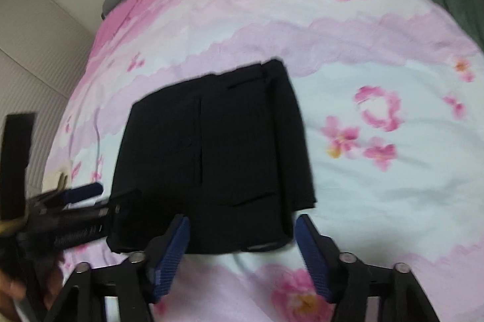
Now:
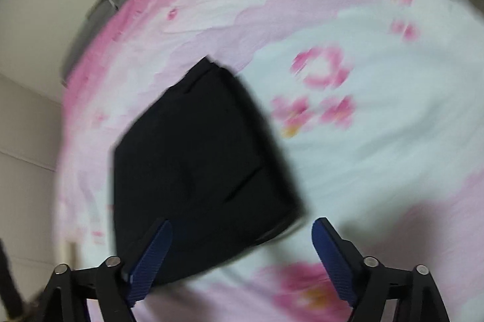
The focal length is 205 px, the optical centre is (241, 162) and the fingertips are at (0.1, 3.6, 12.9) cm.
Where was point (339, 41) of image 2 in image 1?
[400, 91]
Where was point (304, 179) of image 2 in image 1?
[332, 198]
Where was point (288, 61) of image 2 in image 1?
[353, 89]
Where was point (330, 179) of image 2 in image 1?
[353, 206]
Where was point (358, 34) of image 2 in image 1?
[418, 92]
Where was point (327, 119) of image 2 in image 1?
[370, 155]
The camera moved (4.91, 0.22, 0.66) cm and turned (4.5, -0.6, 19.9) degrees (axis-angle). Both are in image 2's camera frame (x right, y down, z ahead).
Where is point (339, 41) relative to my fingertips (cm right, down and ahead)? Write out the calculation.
Match in image 1: (400, 91)
Lens distortion: too large to triangulate
Depth by eye ≈ 19.1 cm
Right of the camera ≈ 11.6 cm
Down from the camera ≈ -14.2 cm
From the fingertips = (right, down, depth) − fingertips = (11.6, -14.2, 19.1) − (0.1, 3.6, 12.9) = (11.5, -17.8, 6.2) cm
Would the fingertips close on that exact spot? no
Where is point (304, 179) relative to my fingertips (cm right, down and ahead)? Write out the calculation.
Match in image 1: (332, 198)
Lens distortion: too large to triangulate
Depth by eye ≈ 18.4 cm
Right of the camera ≈ 5.9 cm
Down from the camera ≈ 1.6 cm
From the fingertips = (right, down, depth) − fingertips = (5.9, 1.6, 18.4) − (0.1, 3.6, 12.9) = (5.8, -2.0, 5.5) cm
Would the fingertips close on that exact spot? no
